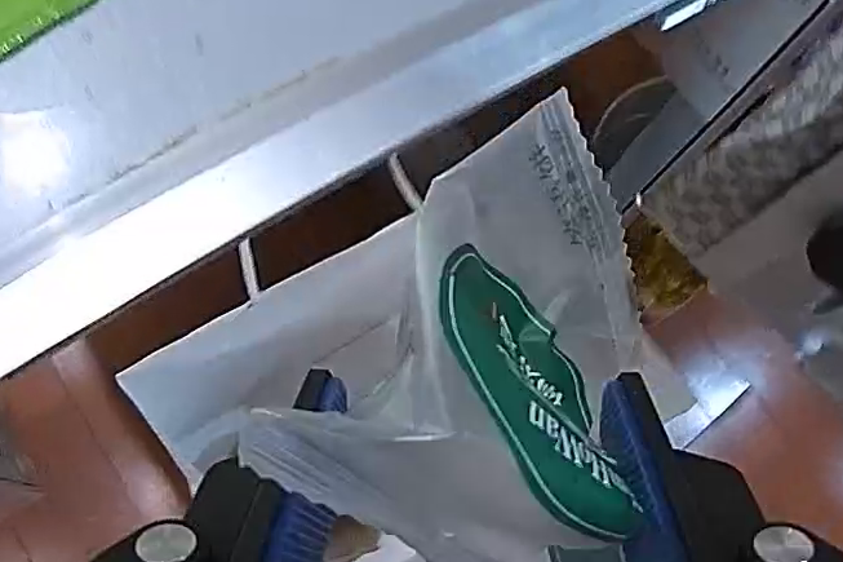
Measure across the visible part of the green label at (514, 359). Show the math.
Actual size ≈ 4.4 cm
Edges: (455, 249), (612, 539)
Size in pixels = √((612 − 455)² + (539 − 249)²) = 330 px
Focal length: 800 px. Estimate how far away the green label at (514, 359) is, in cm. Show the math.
Distance from the camera = focal length × actual size ÷ size in pixels = 800 × 4.4 ÷ 330 = 10.7 cm
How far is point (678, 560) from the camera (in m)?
0.077
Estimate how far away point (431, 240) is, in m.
0.109
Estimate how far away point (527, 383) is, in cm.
10.5
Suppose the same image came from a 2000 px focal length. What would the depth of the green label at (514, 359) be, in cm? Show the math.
Distance from the camera = focal length × actual size ÷ size in pixels = 2000 × 4.4 ÷ 330 = 26.7 cm
